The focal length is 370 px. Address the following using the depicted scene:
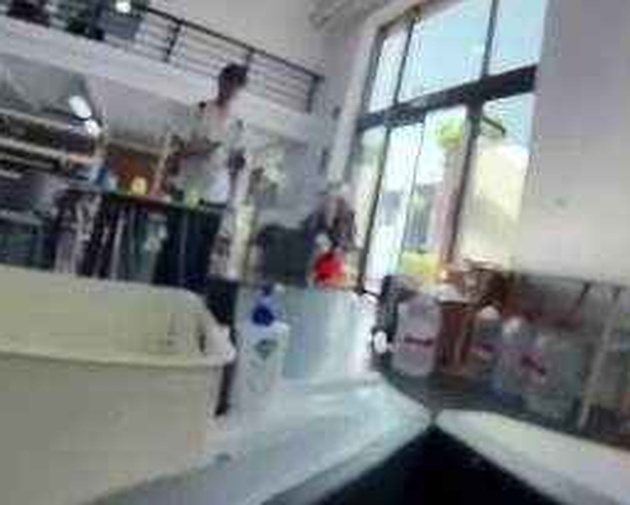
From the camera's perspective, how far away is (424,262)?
3.877 meters

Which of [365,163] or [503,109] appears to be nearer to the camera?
[503,109]

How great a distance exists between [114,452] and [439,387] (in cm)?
197.0

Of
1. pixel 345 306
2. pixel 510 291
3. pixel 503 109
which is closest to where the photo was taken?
pixel 510 291

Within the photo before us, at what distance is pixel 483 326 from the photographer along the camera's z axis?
2.129 meters

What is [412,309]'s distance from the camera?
2135 millimetres

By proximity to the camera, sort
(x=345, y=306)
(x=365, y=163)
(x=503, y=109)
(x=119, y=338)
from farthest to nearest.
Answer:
(x=365, y=163) > (x=345, y=306) > (x=503, y=109) > (x=119, y=338)

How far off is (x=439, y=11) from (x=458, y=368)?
4661 millimetres

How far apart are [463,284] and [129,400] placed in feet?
8.358

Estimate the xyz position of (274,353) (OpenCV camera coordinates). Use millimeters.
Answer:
(-57, 136, 510)

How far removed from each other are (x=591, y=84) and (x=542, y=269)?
1472mm

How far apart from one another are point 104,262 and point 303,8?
6283 mm

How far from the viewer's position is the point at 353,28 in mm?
5961

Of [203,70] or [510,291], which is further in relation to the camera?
[203,70]

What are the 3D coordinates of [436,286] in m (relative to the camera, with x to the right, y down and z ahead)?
(0.883, 0.262, 2.621)

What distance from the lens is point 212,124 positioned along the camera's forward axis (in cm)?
235.0

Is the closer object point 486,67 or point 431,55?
point 486,67

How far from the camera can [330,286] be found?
16.797 ft

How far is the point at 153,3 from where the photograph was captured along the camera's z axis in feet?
17.440

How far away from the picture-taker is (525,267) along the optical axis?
2.440 metres

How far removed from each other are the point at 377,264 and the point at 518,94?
264.3 centimetres

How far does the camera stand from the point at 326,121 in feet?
19.823

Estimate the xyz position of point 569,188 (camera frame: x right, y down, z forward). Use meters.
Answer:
(1.772, -0.459, 2.179)
